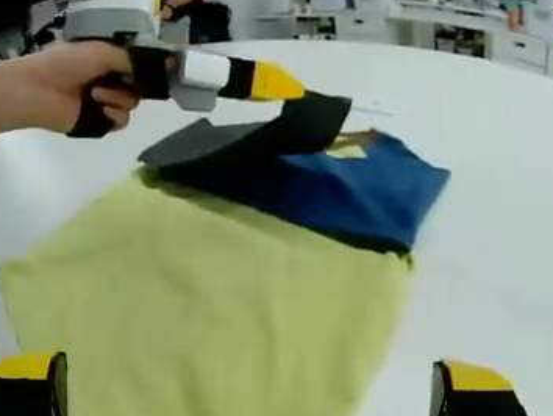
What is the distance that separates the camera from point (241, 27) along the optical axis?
2.57m

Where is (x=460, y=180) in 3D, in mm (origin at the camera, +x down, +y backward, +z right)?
(-28, -314, 196)

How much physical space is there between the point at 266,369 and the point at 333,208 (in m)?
0.16

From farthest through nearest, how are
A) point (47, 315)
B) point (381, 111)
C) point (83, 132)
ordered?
1. point (381, 111)
2. point (47, 315)
3. point (83, 132)

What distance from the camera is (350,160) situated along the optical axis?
14.04 inches

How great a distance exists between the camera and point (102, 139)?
0.54 metres

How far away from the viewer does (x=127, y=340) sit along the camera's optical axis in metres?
0.21

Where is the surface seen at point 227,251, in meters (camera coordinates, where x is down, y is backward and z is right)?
(0.036, -0.270, -0.040)

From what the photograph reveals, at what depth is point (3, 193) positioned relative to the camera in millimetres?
435

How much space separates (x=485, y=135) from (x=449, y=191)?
0.17m

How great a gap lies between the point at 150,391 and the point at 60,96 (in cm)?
19.7

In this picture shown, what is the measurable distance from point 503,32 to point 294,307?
7.557 ft

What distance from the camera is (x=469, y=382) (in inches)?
3.11

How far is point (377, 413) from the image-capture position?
6.07 inches

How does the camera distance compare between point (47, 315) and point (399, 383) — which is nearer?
point (399, 383)

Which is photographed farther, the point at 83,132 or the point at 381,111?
the point at 381,111

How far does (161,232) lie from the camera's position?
0.30 metres
